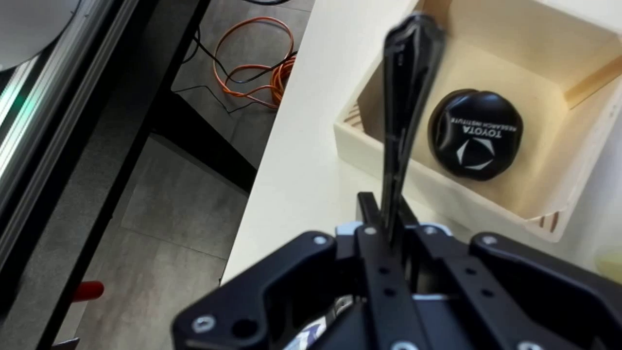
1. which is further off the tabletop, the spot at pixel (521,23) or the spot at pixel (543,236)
The spot at pixel (543,236).
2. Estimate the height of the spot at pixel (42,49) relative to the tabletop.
Roughly 1.4 inches.
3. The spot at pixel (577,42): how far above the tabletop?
Roughly 1.7 inches.
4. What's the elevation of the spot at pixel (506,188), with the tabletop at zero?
Roughly 0.0 inches.
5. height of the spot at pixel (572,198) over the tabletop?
Roughly 2.4 inches.
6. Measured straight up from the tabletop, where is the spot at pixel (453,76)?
Roughly 0.0 inches.
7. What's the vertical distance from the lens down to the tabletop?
Roughly 10.1 inches.
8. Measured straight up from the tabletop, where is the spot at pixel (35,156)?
Roughly 0.7 inches.
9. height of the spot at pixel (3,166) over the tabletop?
Roughly 1.2 inches.
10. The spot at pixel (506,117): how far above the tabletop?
Roughly 2.1 inches.
